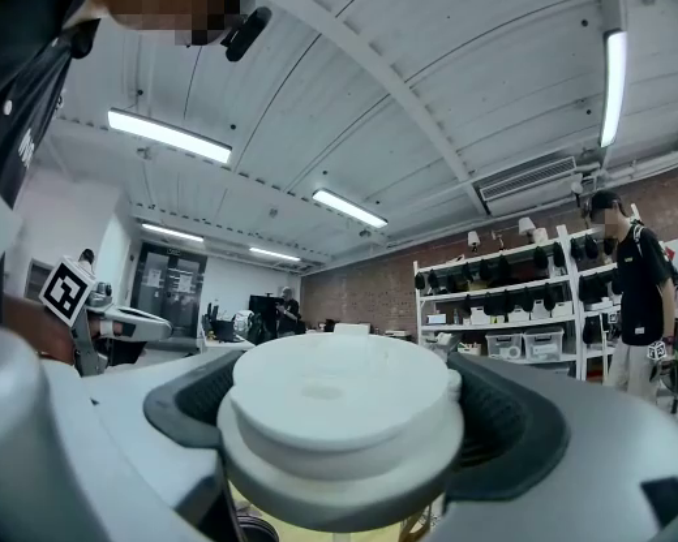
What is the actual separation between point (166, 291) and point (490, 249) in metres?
6.865

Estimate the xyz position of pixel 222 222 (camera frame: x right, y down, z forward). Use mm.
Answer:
(-2443, -989, 3732)

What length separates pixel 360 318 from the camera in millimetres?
4513

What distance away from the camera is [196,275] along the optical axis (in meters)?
4.701

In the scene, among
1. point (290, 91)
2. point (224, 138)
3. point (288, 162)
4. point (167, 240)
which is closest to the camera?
point (290, 91)

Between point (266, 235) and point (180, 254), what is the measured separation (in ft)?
8.589

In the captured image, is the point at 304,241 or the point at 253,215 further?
the point at 304,241

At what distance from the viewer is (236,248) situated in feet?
15.444

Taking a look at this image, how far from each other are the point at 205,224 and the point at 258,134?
296.4 cm

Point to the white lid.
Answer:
(337, 403)

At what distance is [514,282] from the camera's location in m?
1.901

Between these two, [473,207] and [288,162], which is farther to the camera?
[473,207]

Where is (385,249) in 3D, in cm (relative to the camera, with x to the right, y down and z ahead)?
(99.2, -45.7, 416.5)

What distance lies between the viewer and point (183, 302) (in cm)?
440.1

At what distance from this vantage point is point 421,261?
3.536m

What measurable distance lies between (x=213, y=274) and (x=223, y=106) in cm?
446.6

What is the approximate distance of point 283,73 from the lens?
111.4 centimetres

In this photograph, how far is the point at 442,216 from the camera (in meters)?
3.184
